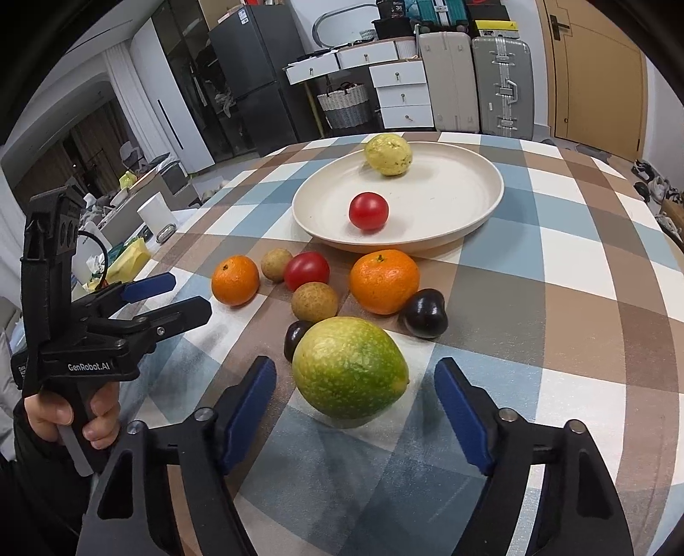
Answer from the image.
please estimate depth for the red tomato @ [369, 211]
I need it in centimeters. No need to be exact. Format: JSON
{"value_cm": 21}
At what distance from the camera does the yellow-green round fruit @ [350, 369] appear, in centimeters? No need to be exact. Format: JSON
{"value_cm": 10}
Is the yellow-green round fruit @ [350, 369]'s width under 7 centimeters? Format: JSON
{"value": true}
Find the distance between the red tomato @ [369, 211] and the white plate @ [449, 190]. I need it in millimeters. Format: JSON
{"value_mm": 98}
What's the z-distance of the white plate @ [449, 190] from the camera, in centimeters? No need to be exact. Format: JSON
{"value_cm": 24}
